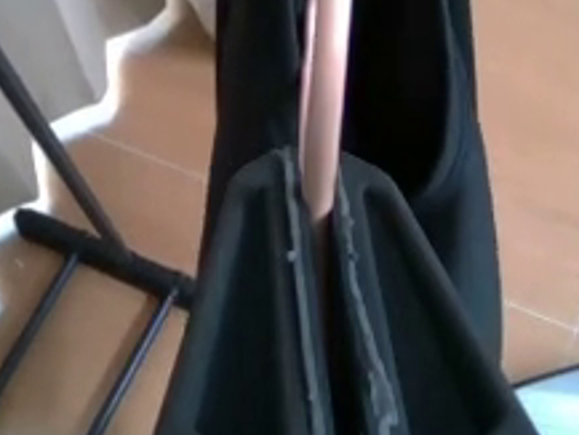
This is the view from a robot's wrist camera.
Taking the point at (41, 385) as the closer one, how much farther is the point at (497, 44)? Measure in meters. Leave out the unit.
0.20
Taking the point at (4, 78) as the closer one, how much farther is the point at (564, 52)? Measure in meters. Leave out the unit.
0.56
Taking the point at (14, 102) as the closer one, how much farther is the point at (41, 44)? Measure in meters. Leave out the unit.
0.36
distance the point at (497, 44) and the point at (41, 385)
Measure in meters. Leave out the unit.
0.87
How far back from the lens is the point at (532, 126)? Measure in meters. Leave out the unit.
1.33
